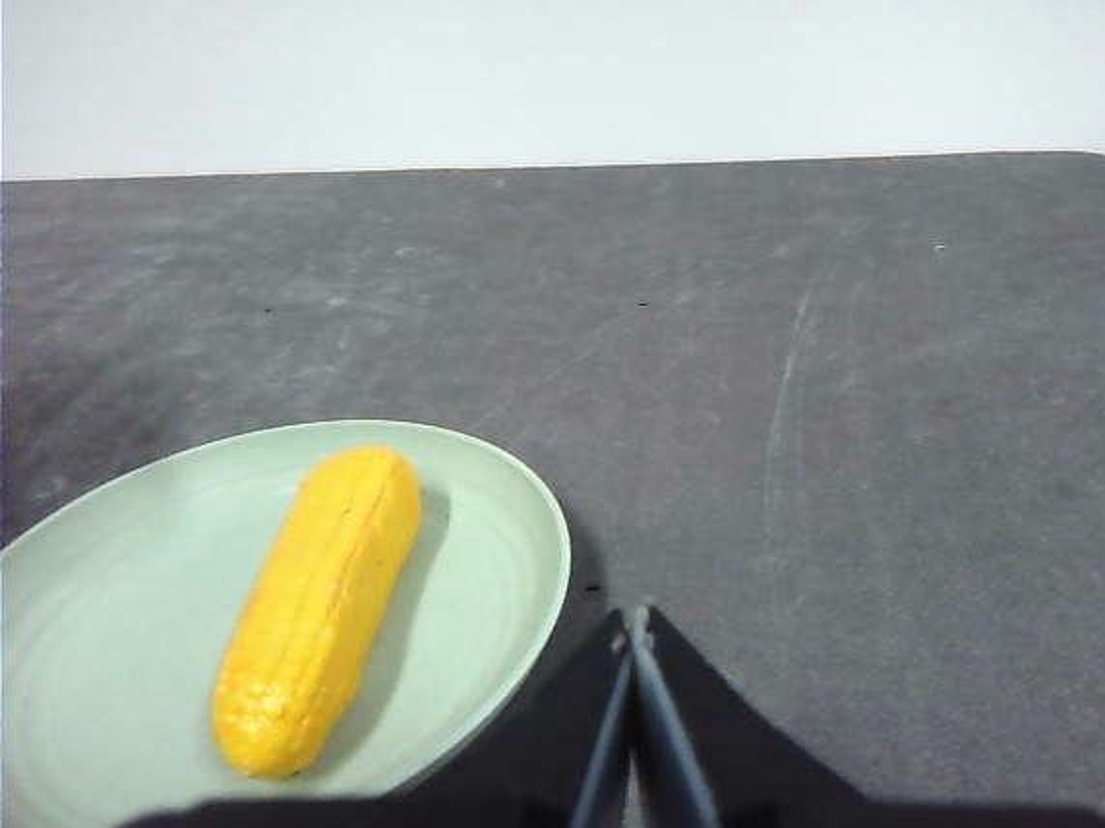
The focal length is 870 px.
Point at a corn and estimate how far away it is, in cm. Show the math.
Pixel: (295, 662)
Endpoints: (256, 586), (375, 634)
Span in pixels = √((375 - 256)² + (634 - 586)²) = 128 px
Actual span ≈ 3.8 cm
Depth = focal length · actual span / span in pixels = 870 · 3.8 / 128 = 25.8 cm
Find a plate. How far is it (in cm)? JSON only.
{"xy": [126, 589], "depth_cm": 31.4}
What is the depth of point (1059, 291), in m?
0.495
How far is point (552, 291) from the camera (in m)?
0.530
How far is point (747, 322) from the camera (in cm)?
48.3
